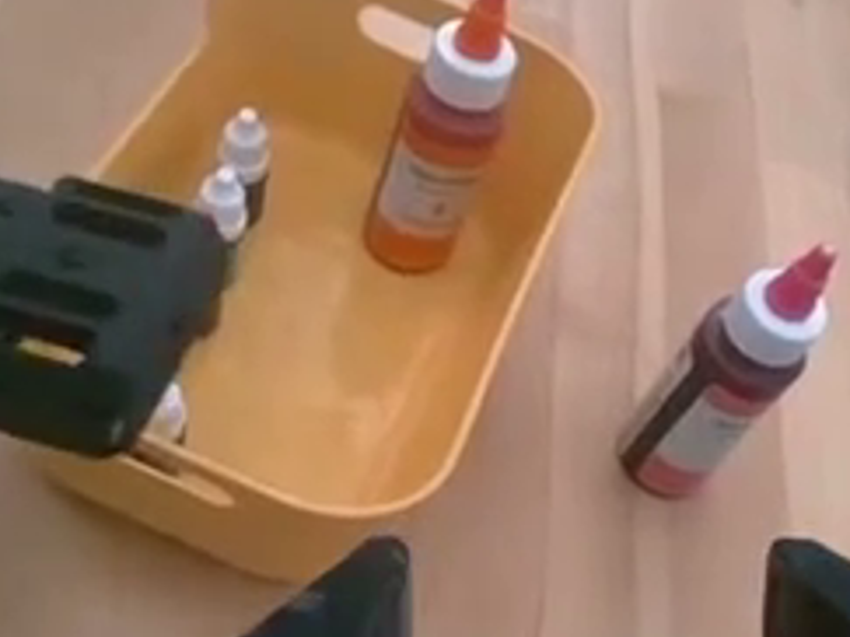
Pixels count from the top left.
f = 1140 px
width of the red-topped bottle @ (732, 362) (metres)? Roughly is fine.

0.03 metres.

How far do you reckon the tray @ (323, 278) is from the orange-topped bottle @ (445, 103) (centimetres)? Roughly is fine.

8 centimetres.

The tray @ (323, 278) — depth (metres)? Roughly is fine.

0.41 metres.

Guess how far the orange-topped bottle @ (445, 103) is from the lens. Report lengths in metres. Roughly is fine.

0.37 metres.

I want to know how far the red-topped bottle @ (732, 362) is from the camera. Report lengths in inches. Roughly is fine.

14 inches.

